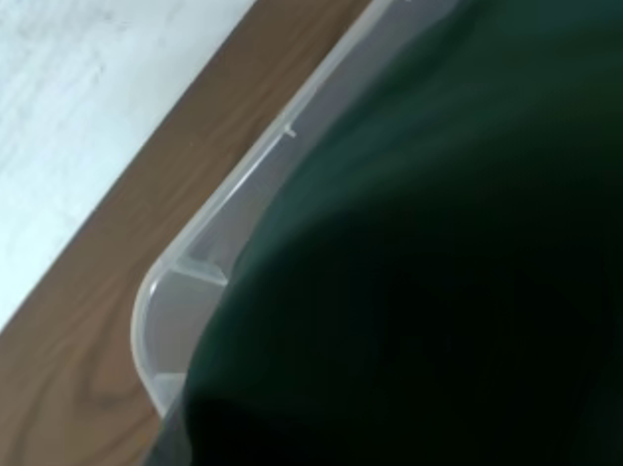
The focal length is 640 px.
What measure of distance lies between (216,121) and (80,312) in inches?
6.20

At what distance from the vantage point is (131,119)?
39.9 centimetres

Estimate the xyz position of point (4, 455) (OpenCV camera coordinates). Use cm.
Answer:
(-20.9, 15.2, 42.4)

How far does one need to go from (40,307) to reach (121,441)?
12.5 cm

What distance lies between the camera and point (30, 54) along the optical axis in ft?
1.076

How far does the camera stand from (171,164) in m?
0.400

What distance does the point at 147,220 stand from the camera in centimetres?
40.0

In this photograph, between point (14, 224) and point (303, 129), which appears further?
point (14, 224)

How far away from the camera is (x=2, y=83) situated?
1.082 ft

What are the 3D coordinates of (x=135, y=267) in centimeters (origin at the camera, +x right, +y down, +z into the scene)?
(-11.1, 2.2, 39.7)

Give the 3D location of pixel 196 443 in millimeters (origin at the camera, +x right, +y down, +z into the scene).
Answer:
(-13, 24, 73)

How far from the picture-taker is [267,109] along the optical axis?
0.368 m

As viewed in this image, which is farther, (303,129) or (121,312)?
(121,312)

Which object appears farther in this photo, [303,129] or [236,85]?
[236,85]

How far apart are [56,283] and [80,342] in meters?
0.052

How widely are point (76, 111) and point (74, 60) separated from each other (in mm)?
35

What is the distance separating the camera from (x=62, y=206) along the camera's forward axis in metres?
0.414

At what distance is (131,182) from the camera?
0.416 m

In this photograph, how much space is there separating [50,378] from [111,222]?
4.41 inches

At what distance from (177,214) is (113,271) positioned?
62mm

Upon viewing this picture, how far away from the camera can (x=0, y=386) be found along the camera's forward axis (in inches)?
17.37
